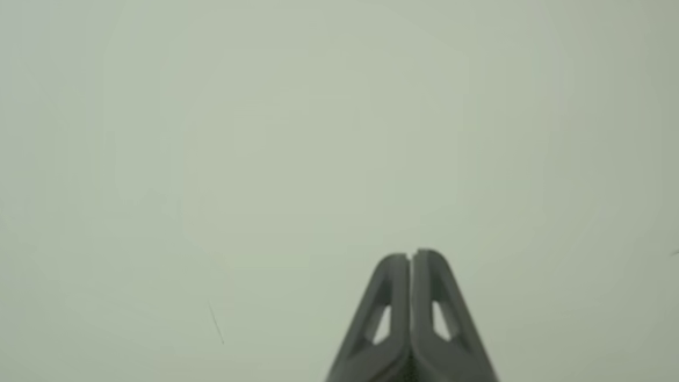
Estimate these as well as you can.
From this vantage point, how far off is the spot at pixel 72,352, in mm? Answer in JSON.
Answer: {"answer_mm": 978}
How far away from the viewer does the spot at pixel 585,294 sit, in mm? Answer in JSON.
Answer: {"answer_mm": 842}
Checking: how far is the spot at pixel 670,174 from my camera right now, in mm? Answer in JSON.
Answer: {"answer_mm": 750}
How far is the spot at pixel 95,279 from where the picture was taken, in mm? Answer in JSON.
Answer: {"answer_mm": 906}
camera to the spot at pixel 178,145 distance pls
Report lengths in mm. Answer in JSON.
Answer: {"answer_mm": 798}
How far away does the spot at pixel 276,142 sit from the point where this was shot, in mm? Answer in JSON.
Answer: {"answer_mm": 786}
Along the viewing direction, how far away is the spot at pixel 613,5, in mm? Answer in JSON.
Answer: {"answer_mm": 678}
